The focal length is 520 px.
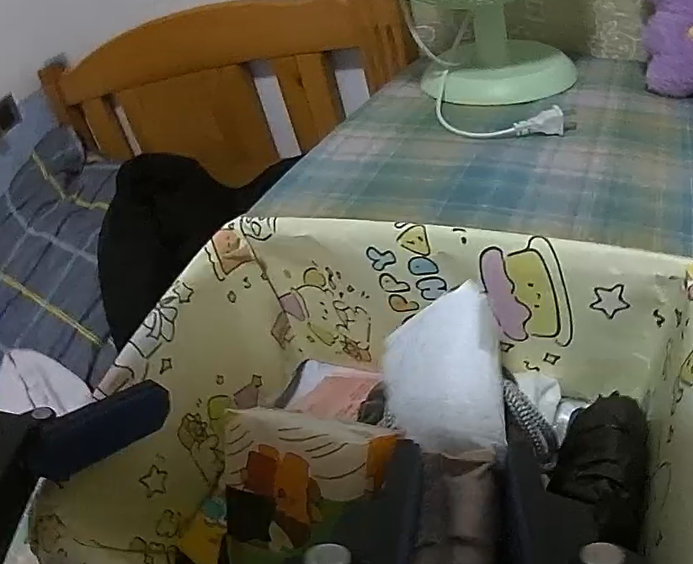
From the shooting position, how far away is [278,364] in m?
0.25

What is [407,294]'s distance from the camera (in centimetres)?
20.0

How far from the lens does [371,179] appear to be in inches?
16.50

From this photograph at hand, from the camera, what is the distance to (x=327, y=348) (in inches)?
9.77

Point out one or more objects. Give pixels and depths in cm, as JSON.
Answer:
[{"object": "white packet", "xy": [448, 369], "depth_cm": 13.6}, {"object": "box", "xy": [631, 285], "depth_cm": 15.2}]

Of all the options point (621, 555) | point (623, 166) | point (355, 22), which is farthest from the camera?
point (355, 22)

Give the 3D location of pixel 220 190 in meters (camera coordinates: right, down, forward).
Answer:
(-0.226, -0.159, 0.889)

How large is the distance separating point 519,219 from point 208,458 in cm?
24.5

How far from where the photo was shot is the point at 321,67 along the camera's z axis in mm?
719

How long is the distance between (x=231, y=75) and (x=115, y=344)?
0.46 meters

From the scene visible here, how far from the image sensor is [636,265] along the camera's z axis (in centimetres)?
15.0

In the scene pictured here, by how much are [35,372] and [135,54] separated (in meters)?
0.58

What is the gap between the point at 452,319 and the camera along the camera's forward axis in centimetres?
14.4

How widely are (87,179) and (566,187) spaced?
38.12 inches

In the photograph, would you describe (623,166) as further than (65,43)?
No

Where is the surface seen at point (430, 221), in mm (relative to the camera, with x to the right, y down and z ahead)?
(57, -42, 355)

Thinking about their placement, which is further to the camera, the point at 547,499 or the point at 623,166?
the point at 623,166

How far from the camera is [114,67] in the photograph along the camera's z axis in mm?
920
